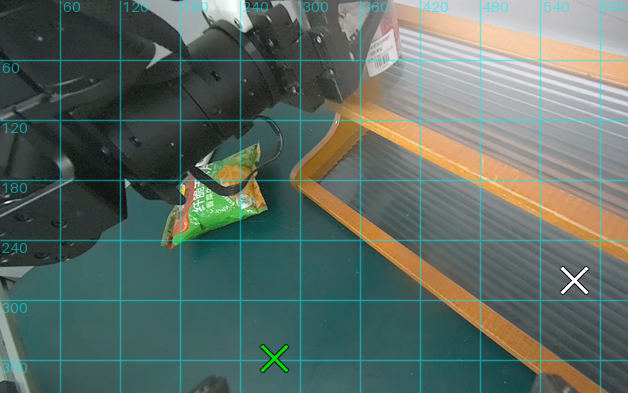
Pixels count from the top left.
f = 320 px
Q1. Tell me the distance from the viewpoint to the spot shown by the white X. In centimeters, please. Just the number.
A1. 27.2

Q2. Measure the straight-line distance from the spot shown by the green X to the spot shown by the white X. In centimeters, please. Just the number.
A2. 31.8

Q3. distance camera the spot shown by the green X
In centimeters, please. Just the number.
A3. 35.1

